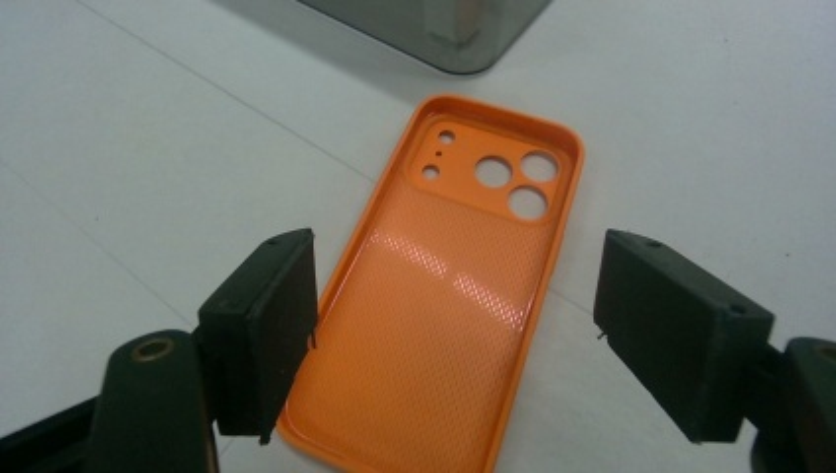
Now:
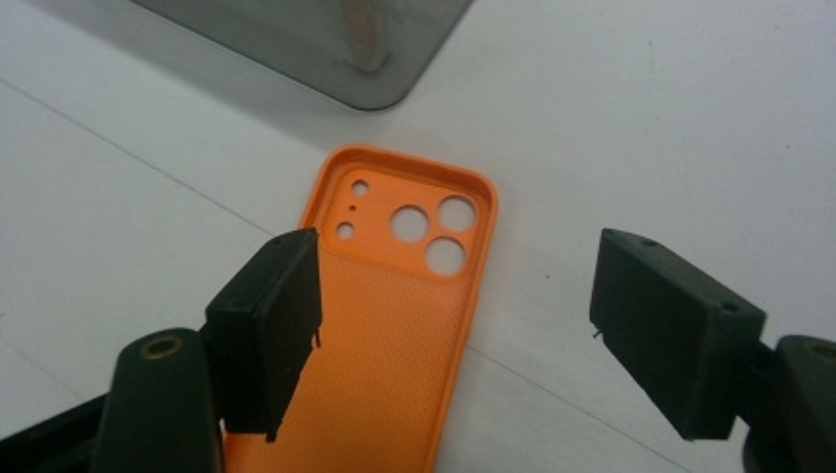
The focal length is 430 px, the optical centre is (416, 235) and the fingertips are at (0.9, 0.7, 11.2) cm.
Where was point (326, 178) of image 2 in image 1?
[415, 126]
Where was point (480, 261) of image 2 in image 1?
[564, 209]
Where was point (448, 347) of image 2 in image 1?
[530, 286]
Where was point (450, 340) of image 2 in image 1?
[532, 279]
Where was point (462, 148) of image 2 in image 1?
[546, 113]
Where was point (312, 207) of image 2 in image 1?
[403, 145]
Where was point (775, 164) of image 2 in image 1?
out of view
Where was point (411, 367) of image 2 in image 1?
[491, 301]
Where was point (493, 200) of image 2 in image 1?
[580, 156]
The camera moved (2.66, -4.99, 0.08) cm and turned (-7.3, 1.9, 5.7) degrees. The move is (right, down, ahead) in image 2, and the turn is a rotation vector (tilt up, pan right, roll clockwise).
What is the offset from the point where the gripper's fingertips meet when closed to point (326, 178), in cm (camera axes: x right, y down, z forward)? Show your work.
Match in image 1: (415, 126)
Lens distortion: small
Without the rotation = (415, 126) rotated by (7.3, -1.9, -5.7) degrees = (386, 67)
Parallax in y = 67 - 178 = -111 px
Pixels from centre = 67 - 235 = -168 px
Depth = (focal length × move down - pixels from centre × move ahead) / parallax = (430 × (-4.99) - (-168) × 0.08) / (-111) = (-2145.7 - (-13.44)) / (-111) = -2132.26 / (-111) = 19.2 cm
Right of the camera = (x - centre x) × depth / focal length = (326 - 416) × 19.2 / 430 = -4.0 cm
Down from the camera = (y - centre y) × depth / focal length = (178 - 235) × 19.2 / 430 = -2.5 cm
From the fingertips = (right, down, depth) - fingertips = (-4.0, -2.5, 19.2) - (0.9, 0.7, 11.2) = (-4.9, -3.2, 8.0) cm
Between the fingers? no
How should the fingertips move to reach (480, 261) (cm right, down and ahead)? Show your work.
Match in image 1: (564, 209)
Lens distortion: small
Without the rotation = (564, 209) rotated by (7.3, -1.9, -5.7) degrees = (545, 140)
Parallax in y = 140 - 261 = -121 px
Pixels from centre = 140 - 235 = -95 px
Depth = (focal length × move down - pixels from centre × move ahead) / parallax = (430 × (-4.99) - (-95) × 0.08) / (-121) = (-2145.7 - (-7.6)) / (-121) = -2138.1 / (-121) = 17.7 cm
Right of the camera = (x - centre x) × depth / focal length = (480 - 416) × 17.7 / 430 = 2.6 cm
Down from the camera = (y - centre y) × depth / focal length = (261 - 235) × 17.7 / 430 = 1.1 cm
From the fingertips = (right, down, depth) - fingertips = (2.6, 1.1, 17.7) - (0.9, 0.7, 11.2) = (1.7, 0.4, 6.5) cm
Between the fingers? no
